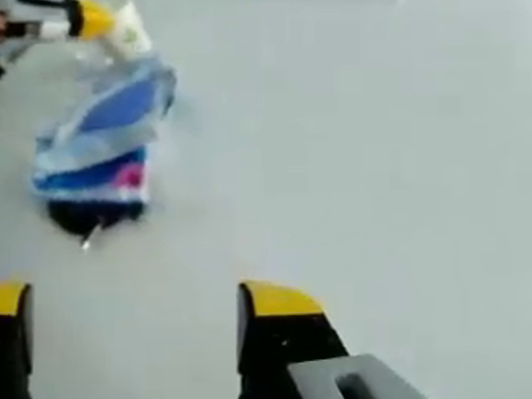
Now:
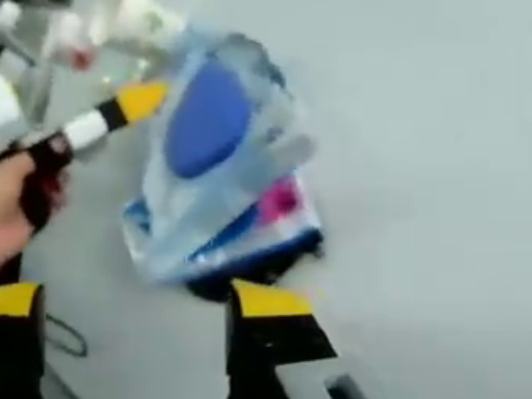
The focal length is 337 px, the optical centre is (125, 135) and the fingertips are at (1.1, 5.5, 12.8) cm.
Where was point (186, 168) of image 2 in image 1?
[87, 127]
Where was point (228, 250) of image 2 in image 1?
[85, 190]
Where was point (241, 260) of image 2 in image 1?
[91, 201]
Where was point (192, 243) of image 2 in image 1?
[66, 161]
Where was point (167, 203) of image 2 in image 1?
[65, 142]
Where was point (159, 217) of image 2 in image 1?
[56, 147]
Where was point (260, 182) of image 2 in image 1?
[120, 144]
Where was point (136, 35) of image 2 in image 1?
[114, 40]
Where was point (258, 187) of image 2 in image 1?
[118, 147]
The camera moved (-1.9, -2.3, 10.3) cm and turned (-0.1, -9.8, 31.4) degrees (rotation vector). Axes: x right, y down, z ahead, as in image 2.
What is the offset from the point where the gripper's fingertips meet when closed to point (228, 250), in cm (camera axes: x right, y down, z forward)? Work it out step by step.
Match in image 1: (85, 190)
Lens distortion: too large to triangulate
Depth by eye ≈ 18.7 cm
Right of the camera ≈ 6.1 cm
Down from the camera ≈ 6.9 cm
Offset = (right, down, depth) - fingertips = (6.1, 6.9, 18.7) - (1.1, 5.5, 12.8) = (5.0, 1.4, 5.9) cm
Between the fingers? no
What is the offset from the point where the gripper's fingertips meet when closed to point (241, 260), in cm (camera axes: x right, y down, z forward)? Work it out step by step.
Match in image 1: (91, 201)
Lens distortion: too large to triangulate
Depth by eye ≈ 17.8 cm
Right of the camera ≈ 6.7 cm
Down from the camera ≈ 7.3 cm
Offset = (right, down, depth) - fingertips = (6.7, 7.3, 17.8) - (1.1, 5.5, 12.8) = (5.6, 1.8, 5.0) cm
Between the fingers? no
